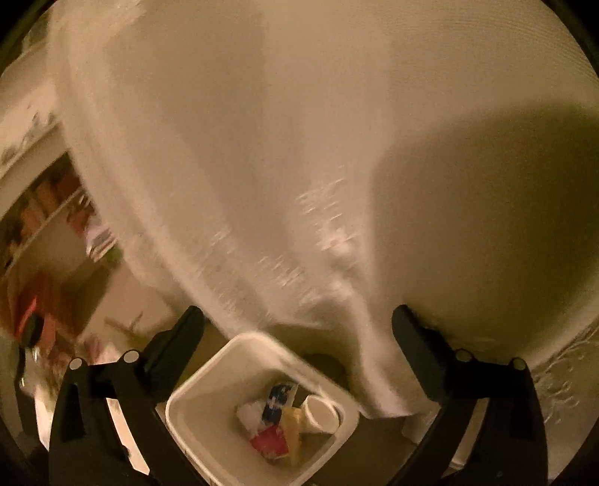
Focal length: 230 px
[request] distance camera the surface at column 266, row 312
[reply] about 32.8 cm
[request] From the camera, how far is the surface at column 219, row 341?
[reply] about 58.6 cm
[request] Tell me the distance between the surface at column 229, row 384 and the surface at column 266, row 312.
[reply] about 17.1 cm
[request] What distance separates the surface at column 261, row 146 from the camera?
[reply] about 16.2 cm
[request] Estimate the distance that separates the surface at column 258, row 248 and the surface at column 261, row 146.
[reply] about 10.6 cm
[request] Please report the distance between the lens and the surface at column 258, row 248.
[reply] about 23.3 cm
[request] Would you say the surface at column 229, row 384 is behind the surface at column 309, row 164, depth-wise, from the camera's view? Yes or no?
[reply] yes
[request] How far into the scene is the surface at column 244, row 223, counting from the camera?
[reply] about 20.9 cm
